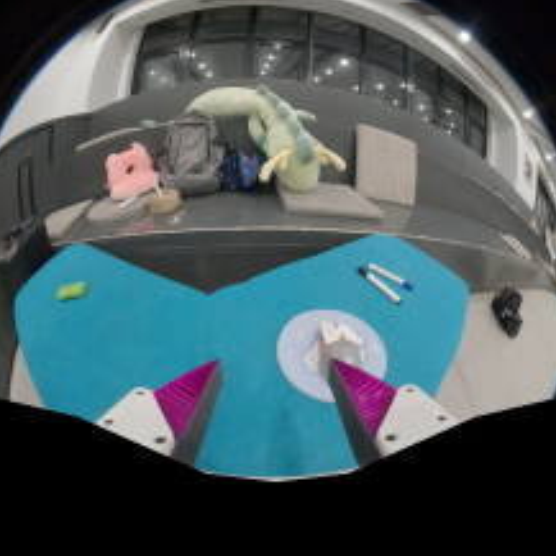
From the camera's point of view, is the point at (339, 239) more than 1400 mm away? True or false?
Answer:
false
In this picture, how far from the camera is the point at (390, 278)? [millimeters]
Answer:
546 mm from the camera.
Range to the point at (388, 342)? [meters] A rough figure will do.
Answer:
Estimated at 0.39 m.
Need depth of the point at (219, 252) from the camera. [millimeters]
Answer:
Close to 767 mm.
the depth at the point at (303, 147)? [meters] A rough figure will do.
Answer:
It's roughly 0.80 m from the lens.
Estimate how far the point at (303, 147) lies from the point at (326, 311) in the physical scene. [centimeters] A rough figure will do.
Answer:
Around 70 cm, point to point.
